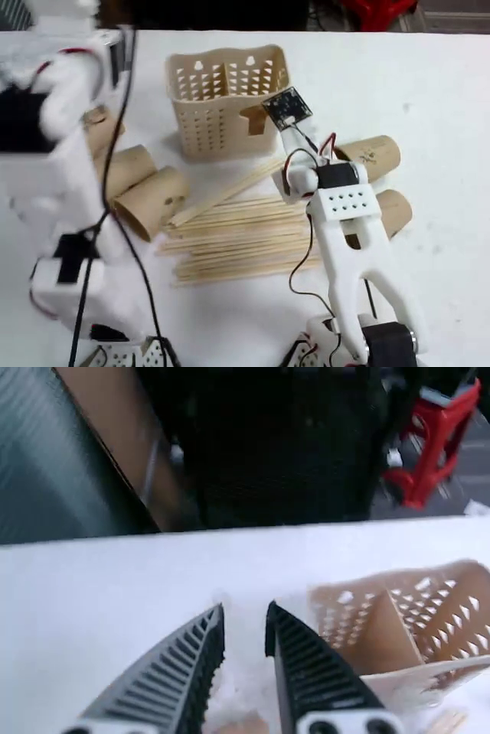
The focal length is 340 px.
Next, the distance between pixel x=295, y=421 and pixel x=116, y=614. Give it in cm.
45.8
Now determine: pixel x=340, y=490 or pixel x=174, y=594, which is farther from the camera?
pixel x=340, y=490
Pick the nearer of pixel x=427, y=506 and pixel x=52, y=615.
pixel x=52, y=615
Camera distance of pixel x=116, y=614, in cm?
44.8
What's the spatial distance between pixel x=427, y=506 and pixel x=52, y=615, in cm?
141.2
